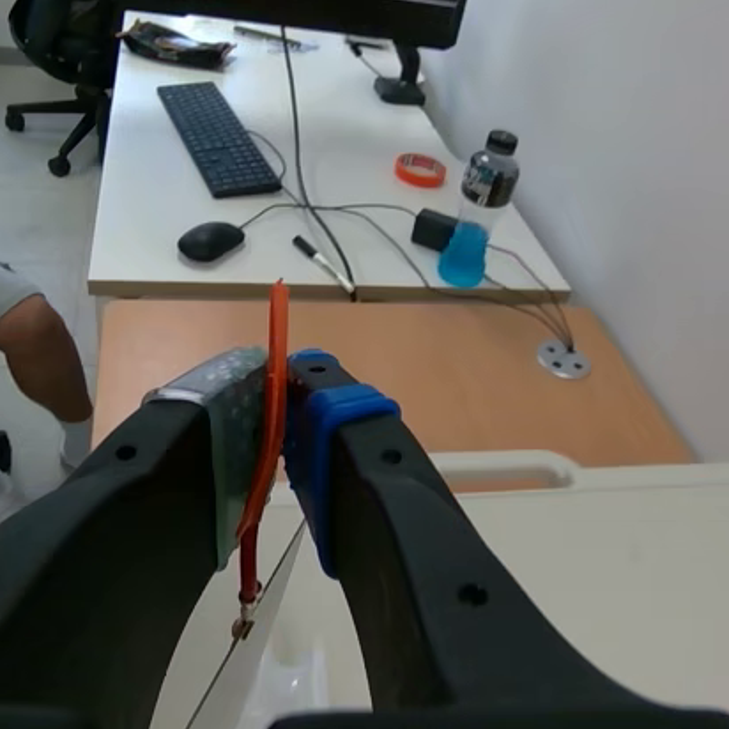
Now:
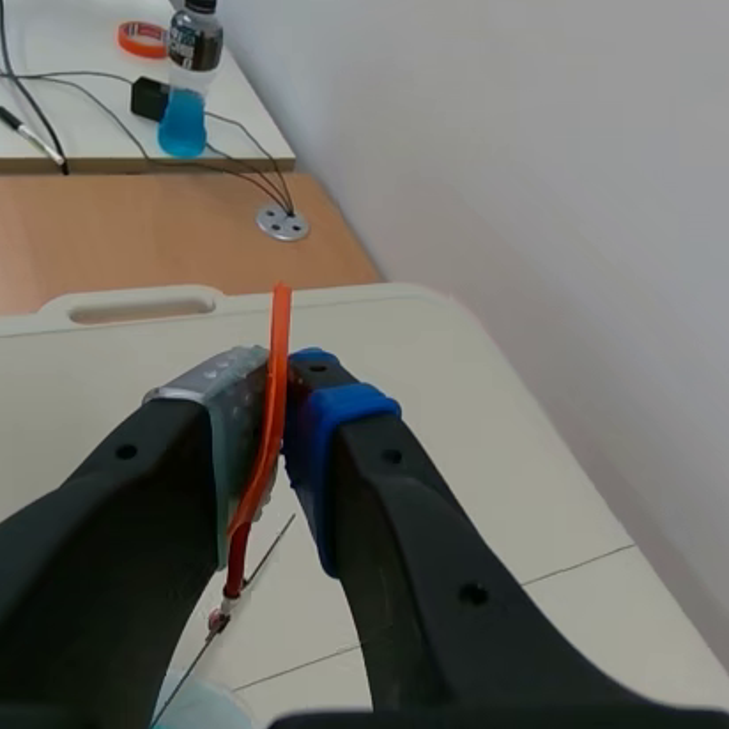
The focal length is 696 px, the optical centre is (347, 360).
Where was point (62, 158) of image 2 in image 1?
[352, 286]
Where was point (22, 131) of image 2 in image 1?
[316, 259]
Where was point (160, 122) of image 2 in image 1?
[441, 253]
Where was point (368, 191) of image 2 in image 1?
[659, 333]
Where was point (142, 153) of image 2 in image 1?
[423, 282]
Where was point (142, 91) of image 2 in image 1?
[424, 222]
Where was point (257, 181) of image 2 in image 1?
[535, 313]
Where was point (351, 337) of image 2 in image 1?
[719, 527]
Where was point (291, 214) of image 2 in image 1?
[571, 351]
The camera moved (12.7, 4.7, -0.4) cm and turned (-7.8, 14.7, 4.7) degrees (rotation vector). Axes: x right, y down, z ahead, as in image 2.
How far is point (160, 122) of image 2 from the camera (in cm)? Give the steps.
Same point in image 1: (441, 253)
Lens distortion: small
Without the rotation = (441, 253) rotated by (7.8, -14.7, -4.7) degrees = (248, 153)
Disparity in x = 248 − 160 = 88 px
Pixels from centre = 248 − 347 = -99 px
Depth = (focal length × move right − pixels from centre × move ahead) ÷ disparity = (696 × 12.7 − (-99) × (-0.4)) ÷ 88 = (8839.2 − 39.6) ÷ 88 = 8799.6 ÷ 88 = 100.0 cm
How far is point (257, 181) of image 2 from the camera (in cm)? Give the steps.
Same point in image 1: (535, 313)
Lens distortion: small
Without the rotation = (535, 313) rotated by (7.8, -14.7, -4.7) degrees = (346, 211)
Disparity in x = 346 − 257 = 89 px
Pixels from centre = 346 − 347 = -1 px
Depth = (focal length × move right − pixels from centre × move ahead) ÷ disparity = (696 × 12.7 − (-1) × (-0.4)) ÷ 89 = (8839.2 − 0.4) ÷ 89 = 8838.8 ÷ 89 = 99.3 cm
